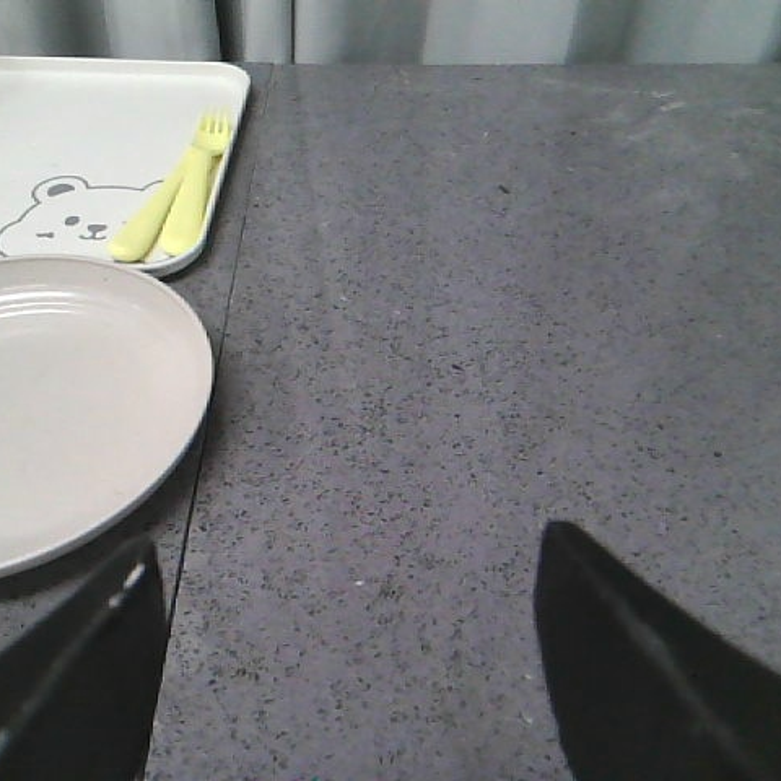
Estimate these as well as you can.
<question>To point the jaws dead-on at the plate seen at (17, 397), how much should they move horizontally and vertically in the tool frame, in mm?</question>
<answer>left: 163 mm and down: 78 mm</answer>
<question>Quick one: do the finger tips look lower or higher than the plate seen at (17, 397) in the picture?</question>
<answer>lower</answer>
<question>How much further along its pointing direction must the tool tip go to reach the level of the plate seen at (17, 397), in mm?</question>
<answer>263 mm</answer>
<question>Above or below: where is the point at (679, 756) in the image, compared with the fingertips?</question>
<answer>below</answer>
